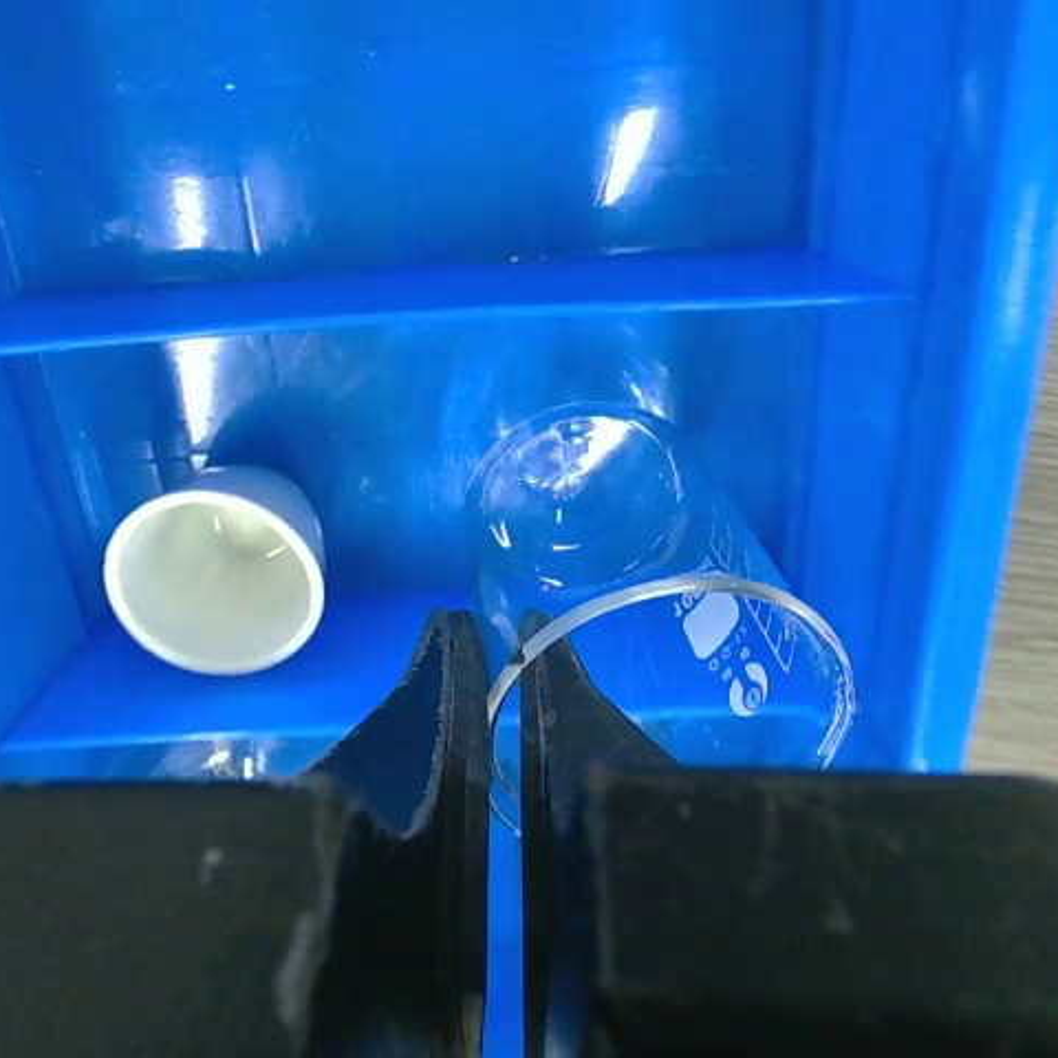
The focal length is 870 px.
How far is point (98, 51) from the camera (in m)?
0.178
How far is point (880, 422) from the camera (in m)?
0.157
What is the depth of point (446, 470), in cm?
21.6
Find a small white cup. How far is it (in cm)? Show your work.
Position in the image: (217, 580)
Edge pixels: (104, 571), (325, 571)
Span in pixels = 325 − 104 = 221 px
True span ≈ 4.6 cm
Distance from the camera = focal length × true span ÷ span in pixels = 870 × 4.6 ÷ 221 = 18.1 cm
